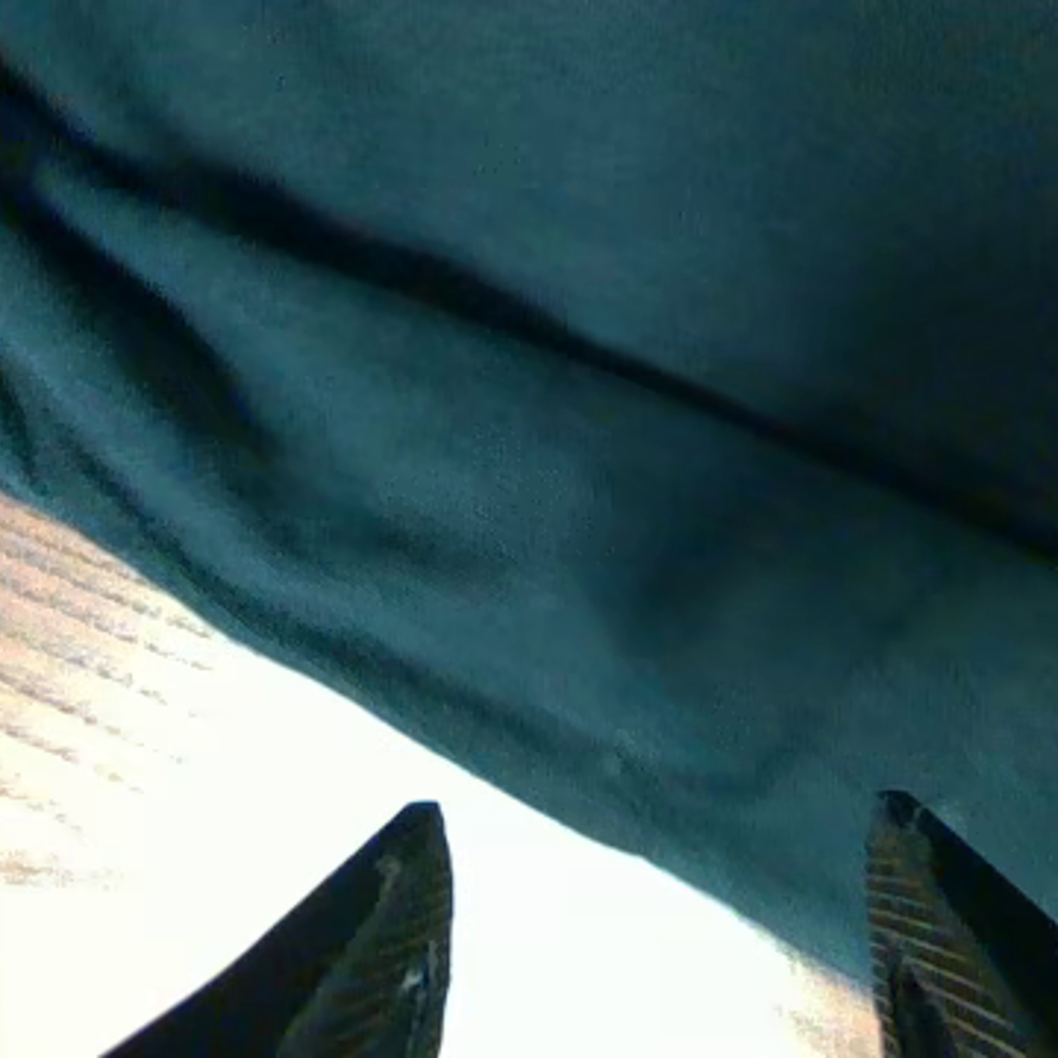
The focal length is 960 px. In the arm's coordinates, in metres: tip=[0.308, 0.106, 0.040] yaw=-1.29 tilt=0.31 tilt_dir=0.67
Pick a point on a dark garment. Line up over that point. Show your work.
Dark garment: pixel (821, 401)
Where the gripper would land: (692, 706)
Gap right in the image: about 0.017 m
Gap up in the image: about 0.046 m
Image right, in the arm's axes = (cos(yaw), sin(yaw)) = (cos(-1.29), sin(-1.29)) = (0.277, -0.961)
Image up, in the arm's axes = (-sin(yaw), cos(yaw)) = (0.961, 0.277)
Move = gap right * image right + gap up * image up = 0.017 * (0.277, -0.961) + 0.046 * (0.961, 0.277) = (0.049, -0.004) m
Target = tip + move = (0.308, 0.106) + (0.049, -0.004) = (0.357, 0.102) m
Distance to move = sqrt(0.049^2 + (-0.004)^2) = 0.049 m
Lined up before the move (within 0.02 m)? 0.049 >= 0.02, so no
